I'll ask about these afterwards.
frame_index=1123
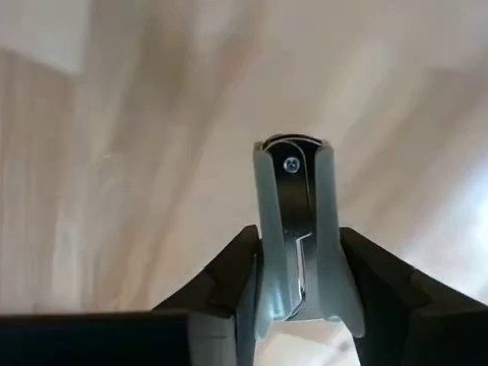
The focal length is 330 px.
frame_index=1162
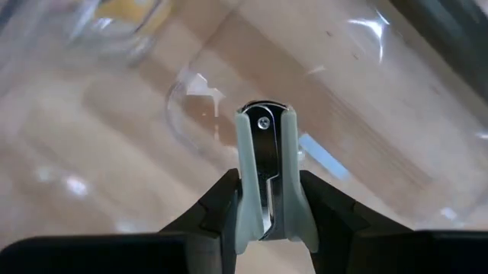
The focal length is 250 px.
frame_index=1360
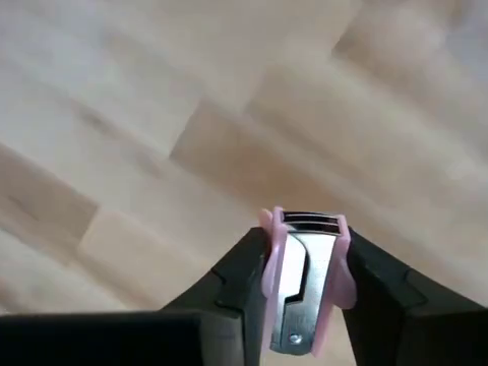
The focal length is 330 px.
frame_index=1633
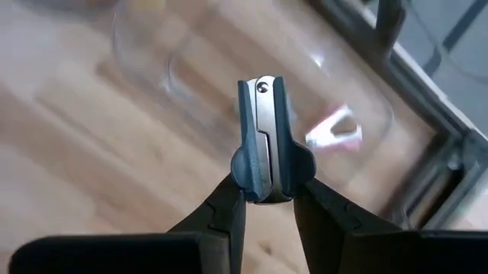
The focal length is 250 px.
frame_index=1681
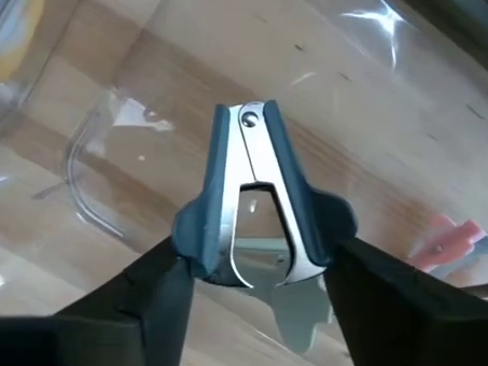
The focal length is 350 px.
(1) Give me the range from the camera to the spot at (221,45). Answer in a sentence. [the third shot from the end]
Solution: The spot at (221,45) sits about 174 millimetres away.
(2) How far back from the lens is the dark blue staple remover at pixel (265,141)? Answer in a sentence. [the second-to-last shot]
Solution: It's about 96 millimetres away.
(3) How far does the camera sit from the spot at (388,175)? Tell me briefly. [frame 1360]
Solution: Around 175 millimetres.
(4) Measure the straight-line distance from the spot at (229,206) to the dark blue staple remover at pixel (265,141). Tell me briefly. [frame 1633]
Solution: Around 33 millimetres.
